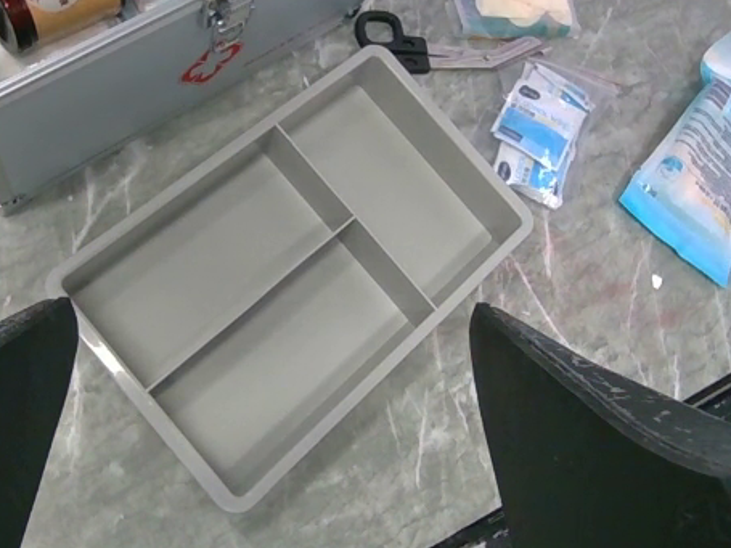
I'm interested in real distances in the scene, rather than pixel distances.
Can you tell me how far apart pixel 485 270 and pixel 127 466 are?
0.214 metres

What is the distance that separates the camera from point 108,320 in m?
0.346

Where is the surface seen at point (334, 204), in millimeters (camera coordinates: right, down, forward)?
(-18, -39, 385)

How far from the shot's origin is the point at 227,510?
316 mm

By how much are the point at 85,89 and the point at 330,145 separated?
0.168 m

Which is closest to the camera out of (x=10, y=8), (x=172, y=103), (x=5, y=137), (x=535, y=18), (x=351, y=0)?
(x=5, y=137)

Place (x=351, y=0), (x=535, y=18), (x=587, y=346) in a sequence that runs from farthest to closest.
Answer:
(x=535, y=18) → (x=587, y=346) → (x=351, y=0)

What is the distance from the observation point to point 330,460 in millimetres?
372

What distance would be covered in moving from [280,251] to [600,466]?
309 mm

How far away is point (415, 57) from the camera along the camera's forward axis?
0.449 meters

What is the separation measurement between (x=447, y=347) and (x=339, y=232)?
9.8cm

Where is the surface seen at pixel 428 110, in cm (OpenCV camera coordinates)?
(3.6, -9.6, 40.6)

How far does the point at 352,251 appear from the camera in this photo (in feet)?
1.317

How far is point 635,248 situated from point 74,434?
364 mm

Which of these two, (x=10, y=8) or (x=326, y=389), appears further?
(x=326, y=389)

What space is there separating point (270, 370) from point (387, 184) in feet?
0.439

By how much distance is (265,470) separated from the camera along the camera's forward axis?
336 millimetres

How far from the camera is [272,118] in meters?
0.369

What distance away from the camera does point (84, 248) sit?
0.319m

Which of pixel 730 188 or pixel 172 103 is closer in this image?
pixel 172 103

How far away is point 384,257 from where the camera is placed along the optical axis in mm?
387

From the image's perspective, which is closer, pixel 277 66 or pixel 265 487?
pixel 265 487

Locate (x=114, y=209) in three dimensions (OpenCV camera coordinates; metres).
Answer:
(-0.136, -0.035, 0.363)
